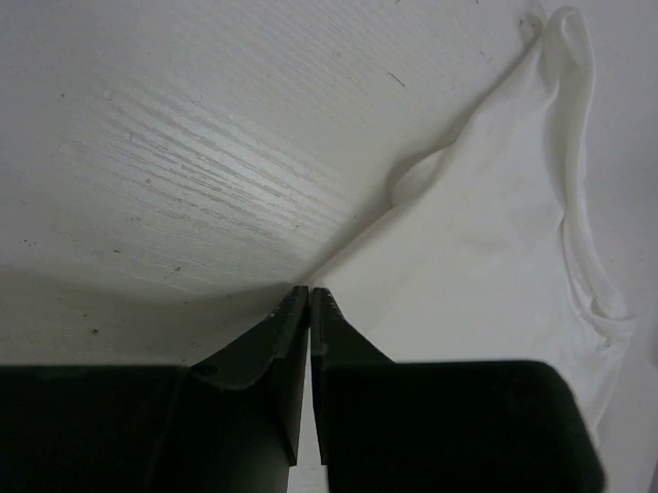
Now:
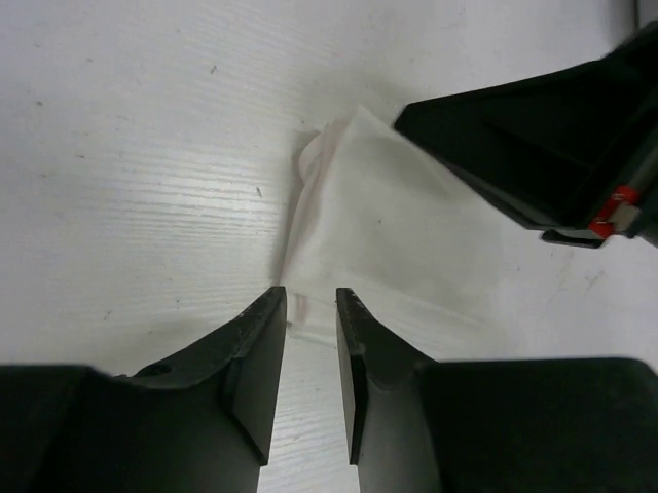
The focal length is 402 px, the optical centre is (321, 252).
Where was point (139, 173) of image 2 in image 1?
hidden
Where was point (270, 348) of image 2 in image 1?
on the gripper
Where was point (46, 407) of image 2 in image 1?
on the gripper
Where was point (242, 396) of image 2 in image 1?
on the gripper
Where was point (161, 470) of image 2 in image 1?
on the gripper
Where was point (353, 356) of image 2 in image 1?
on the gripper
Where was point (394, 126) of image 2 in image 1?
moved
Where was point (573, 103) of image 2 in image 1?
out of view
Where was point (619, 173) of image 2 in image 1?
out of view
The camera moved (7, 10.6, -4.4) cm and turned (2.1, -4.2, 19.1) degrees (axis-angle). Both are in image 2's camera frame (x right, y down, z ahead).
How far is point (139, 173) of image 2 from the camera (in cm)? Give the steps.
In image 1: hidden, so can't triangulate
Depth by eye: about 18.0 cm
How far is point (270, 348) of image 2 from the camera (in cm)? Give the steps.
In image 1: it moves with the camera, so can't triangulate
Depth by eye: about 12.0 cm
